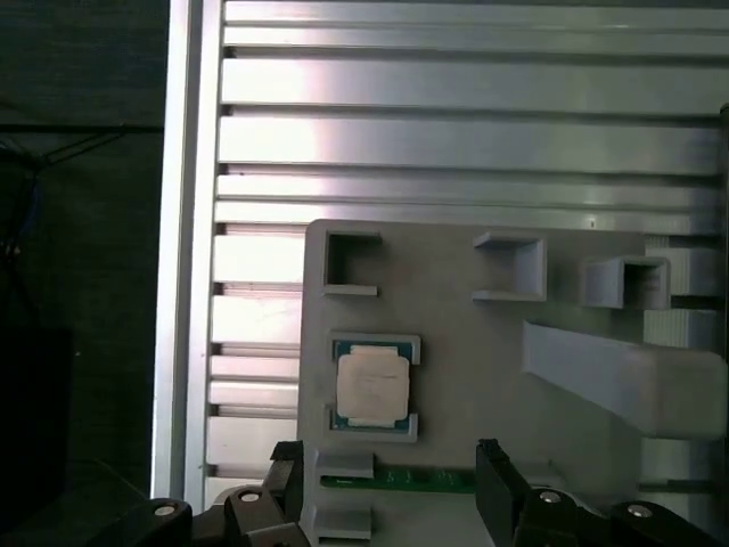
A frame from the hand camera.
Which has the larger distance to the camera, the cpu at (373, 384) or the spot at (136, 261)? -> the spot at (136, 261)
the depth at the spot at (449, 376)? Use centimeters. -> 28.8 centimeters
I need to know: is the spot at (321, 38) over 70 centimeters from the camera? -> no
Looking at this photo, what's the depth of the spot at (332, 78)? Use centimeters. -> 30.1 centimeters
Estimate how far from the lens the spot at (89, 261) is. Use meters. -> 1.152 meters
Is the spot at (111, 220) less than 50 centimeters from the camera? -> no
